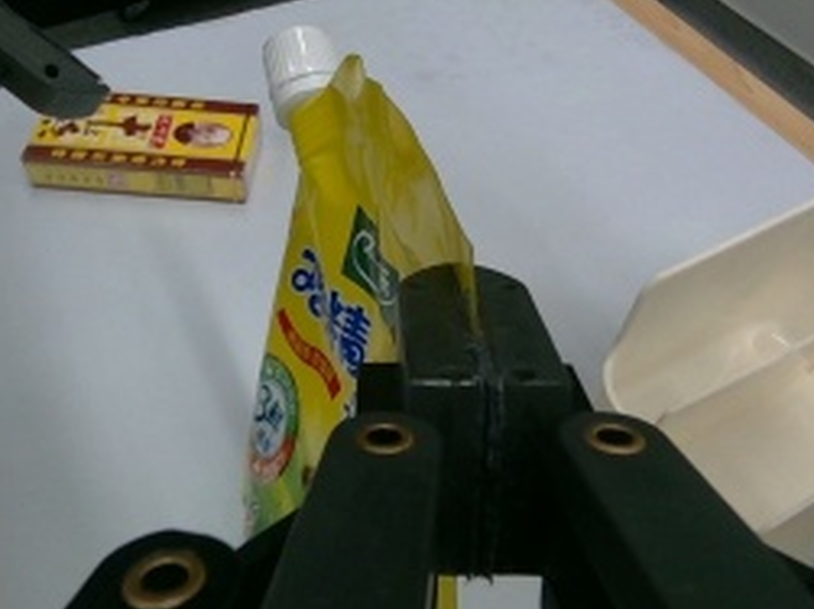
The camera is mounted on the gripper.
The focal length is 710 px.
the small box located at <147, 147> long side - 0.125 metres
the small box located at <147, 147> z distance from camera - 0.387 metres
